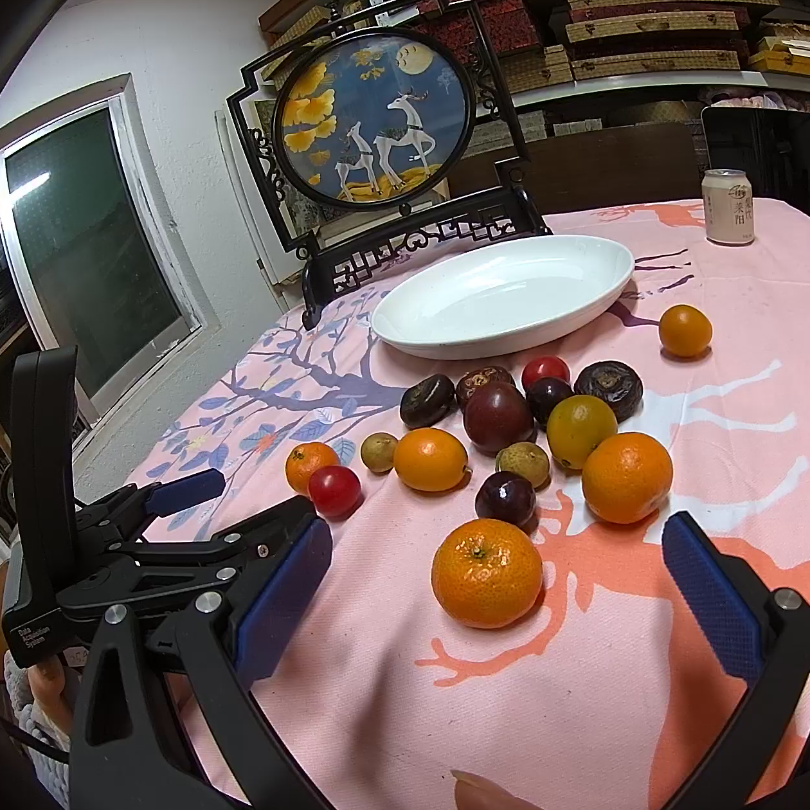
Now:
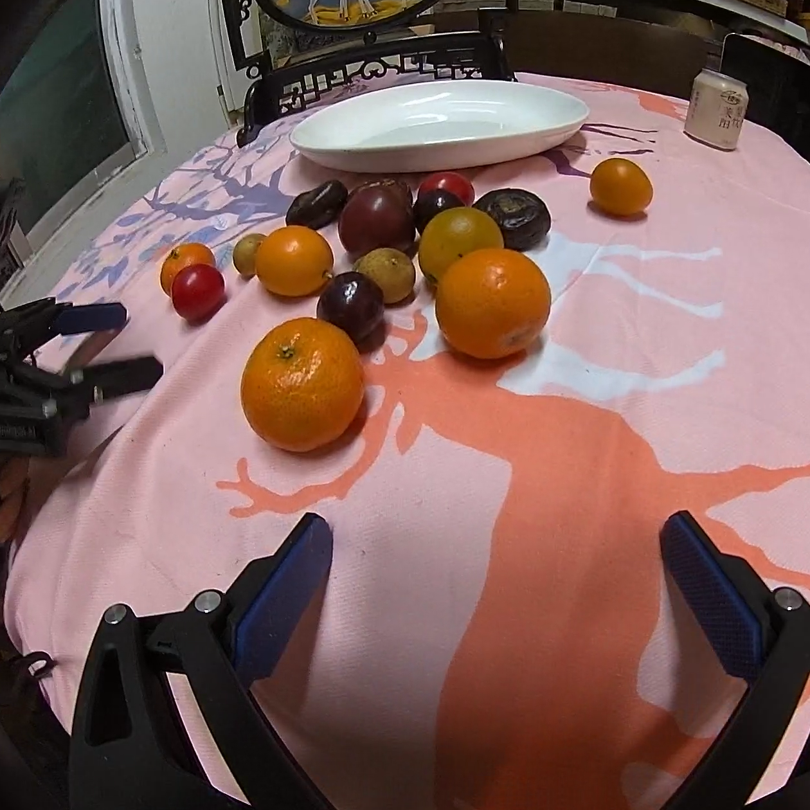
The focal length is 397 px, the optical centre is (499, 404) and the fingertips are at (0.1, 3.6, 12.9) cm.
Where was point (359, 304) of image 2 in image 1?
[517, 499]
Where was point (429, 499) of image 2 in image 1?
[616, 641]
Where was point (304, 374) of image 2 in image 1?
[501, 569]
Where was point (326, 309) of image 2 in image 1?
[489, 507]
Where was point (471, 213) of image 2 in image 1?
[586, 401]
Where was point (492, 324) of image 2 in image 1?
[637, 498]
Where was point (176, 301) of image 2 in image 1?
[317, 501]
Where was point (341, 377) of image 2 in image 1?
[532, 566]
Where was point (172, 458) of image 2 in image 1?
[358, 645]
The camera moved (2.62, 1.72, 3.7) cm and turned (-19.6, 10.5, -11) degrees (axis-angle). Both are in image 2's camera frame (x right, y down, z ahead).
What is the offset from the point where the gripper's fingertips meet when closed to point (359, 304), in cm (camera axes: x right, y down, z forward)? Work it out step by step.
Match in image 1: (517, 499)
Lens distortion: too large to triangulate
Estimated depth: about 13.8 cm
Right of the camera: about -5.2 cm
Down from the camera: about -3.7 cm
From the fingertips = (right, down, depth) - fingertips = (-5.2, -3.7, 13.8) - (0.1, 3.6, 12.9) = (-5.3, -7.3, 0.9) cm
Between the fingers? no
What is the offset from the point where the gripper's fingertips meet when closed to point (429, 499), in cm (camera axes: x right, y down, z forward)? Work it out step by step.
Match in image 1: (616, 641)
Lens distortion: too large to triangulate
Estimated depth: about 11.8 cm
Right of the camera = (x - centre x) * depth / focal length = (429 - 499) * 11.8 / 397 = -2.1 cm
Down from the camera = (y - centre y) * depth / focal length = (499 - 404) * 11.8 / 397 = 2.8 cm
From the fingertips = (right, down, depth) - fingertips = (-2.1, 2.8, 11.8) - (0.1, 3.6, 12.9) = (-2.2, -0.8, -1.1) cm
Between the fingers? maybe
